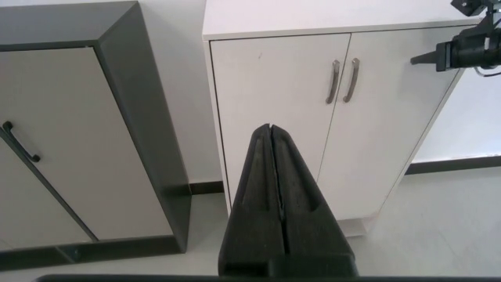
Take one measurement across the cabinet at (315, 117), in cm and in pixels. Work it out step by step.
Actual size ≈ 54.3 cm
Endpoints: (214, 117), (434, 117)
Apparent size = 434 − 214 = 220 px
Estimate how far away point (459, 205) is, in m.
1.126
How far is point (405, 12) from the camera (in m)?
0.519
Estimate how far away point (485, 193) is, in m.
1.169
